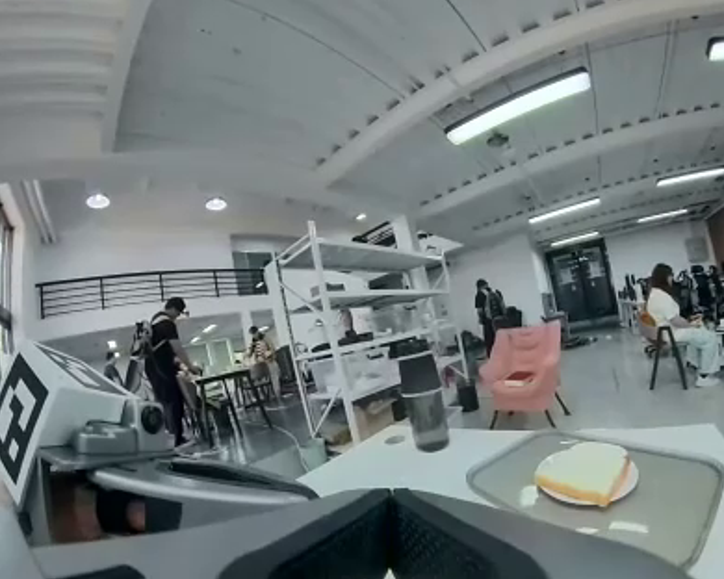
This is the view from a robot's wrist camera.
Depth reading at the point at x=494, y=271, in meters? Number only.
5.39
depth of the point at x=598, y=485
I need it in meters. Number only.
0.24
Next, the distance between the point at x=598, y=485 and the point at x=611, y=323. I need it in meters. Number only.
6.74
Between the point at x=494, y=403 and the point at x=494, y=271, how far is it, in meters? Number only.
3.99
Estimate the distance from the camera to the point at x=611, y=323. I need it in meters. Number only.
4.70
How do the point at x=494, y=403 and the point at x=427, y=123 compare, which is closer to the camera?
point at x=494, y=403
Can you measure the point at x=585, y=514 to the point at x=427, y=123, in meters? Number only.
3.08
